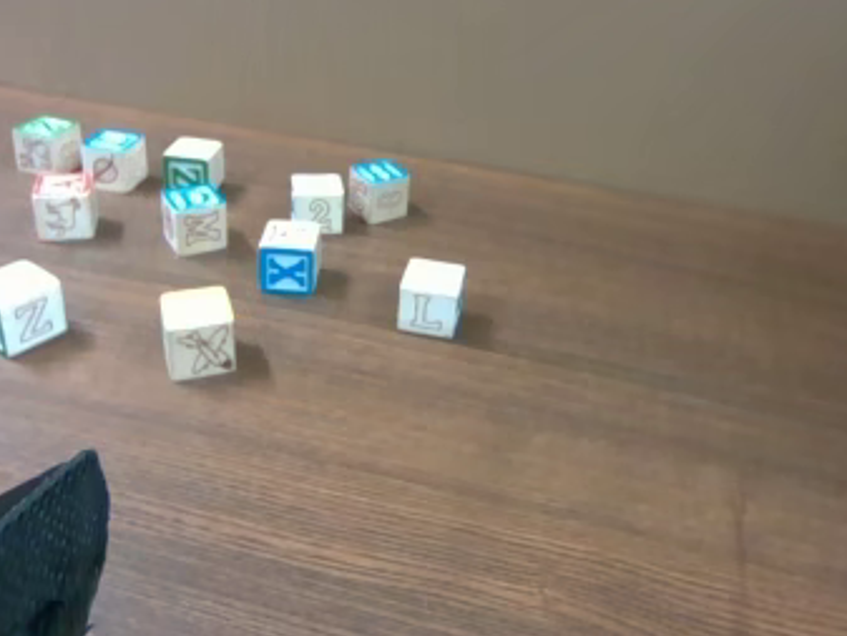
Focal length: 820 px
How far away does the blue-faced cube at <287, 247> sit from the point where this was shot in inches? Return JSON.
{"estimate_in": 17.4}

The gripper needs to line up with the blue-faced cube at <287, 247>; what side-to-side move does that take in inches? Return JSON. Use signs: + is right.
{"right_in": -4.6}

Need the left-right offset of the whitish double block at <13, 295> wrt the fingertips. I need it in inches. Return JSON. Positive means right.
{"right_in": -8.8}

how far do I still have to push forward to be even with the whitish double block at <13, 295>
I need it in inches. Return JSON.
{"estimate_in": 9.7}

